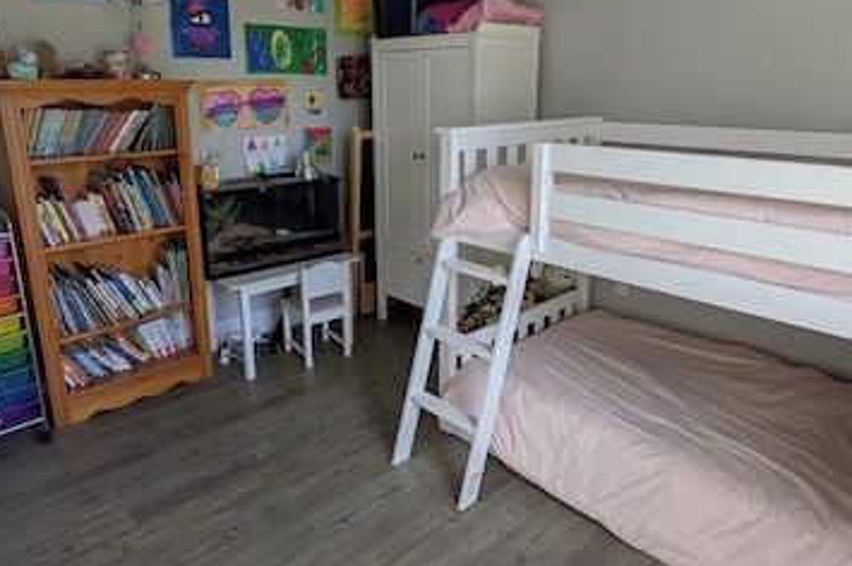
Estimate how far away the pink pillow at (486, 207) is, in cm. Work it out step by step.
Endpoints: (431, 226), (528, 225)
Actual span ≈ 31.9 cm
Span in pixels = sqrt((528 - 431)^2 + (226 - 225)^2) = 97 px
Focal length ≈ 660 px
Distance = focal length * actual span / span in pixels = 660 * 31.9 / 97 = 217.1 cm
